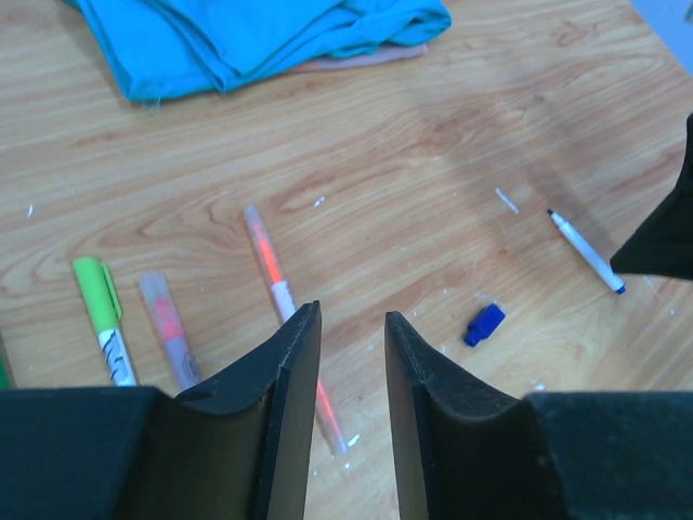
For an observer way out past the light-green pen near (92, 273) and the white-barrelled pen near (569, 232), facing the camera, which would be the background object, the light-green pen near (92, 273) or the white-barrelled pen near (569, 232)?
The light-green pen.
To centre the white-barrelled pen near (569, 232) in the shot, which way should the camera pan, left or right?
Right.
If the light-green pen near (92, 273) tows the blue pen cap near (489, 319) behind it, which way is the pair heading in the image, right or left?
Left.
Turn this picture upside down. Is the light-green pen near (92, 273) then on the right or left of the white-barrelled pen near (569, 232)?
Right.
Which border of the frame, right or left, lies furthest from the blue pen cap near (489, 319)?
Left.
